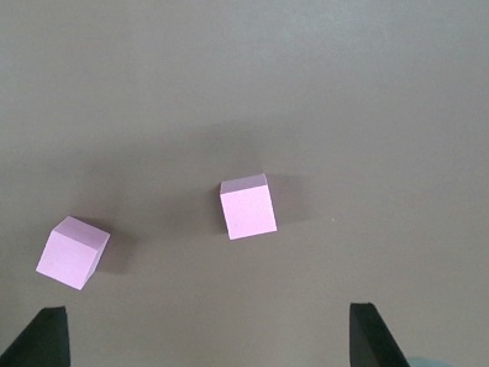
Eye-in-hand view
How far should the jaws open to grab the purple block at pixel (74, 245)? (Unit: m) 0.068 m.
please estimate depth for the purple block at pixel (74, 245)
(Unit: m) 0.600 m.
